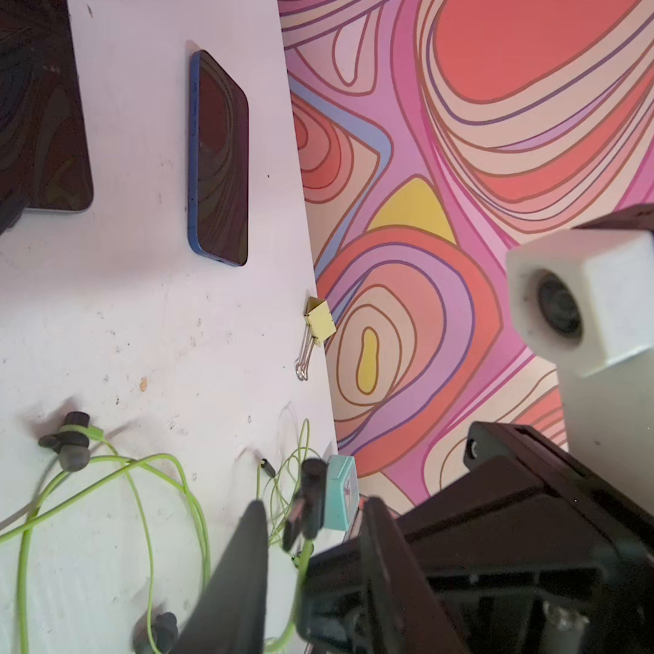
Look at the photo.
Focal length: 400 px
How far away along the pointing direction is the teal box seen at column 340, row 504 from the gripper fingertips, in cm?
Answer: 25.2 cm
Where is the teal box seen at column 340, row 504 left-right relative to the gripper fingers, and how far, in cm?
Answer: right by 3.3 cm
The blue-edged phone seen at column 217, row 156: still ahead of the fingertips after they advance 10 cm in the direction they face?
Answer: yes
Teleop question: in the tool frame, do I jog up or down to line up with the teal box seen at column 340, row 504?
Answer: down
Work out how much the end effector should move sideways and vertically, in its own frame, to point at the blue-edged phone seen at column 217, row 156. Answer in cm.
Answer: left by 7.4 cm and up by 3.8 cm
